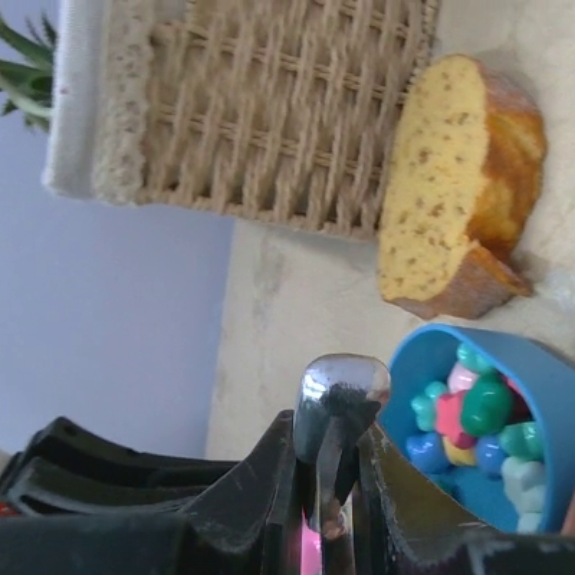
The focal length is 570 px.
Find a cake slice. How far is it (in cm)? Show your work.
Position in the image: (469, 144)
Opposite edges: (448, 314), (477, 61)
Apparent span = √((477 - 448)² + (314 - 61)²) = 255 px
True span ≈ 10.5 cm
Depth = focal length × true span / apparent span = 570 × 10.5 / 255 = 23.5 cm
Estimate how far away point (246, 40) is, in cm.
26.2
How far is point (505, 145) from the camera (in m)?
0.222
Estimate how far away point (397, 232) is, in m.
0.279
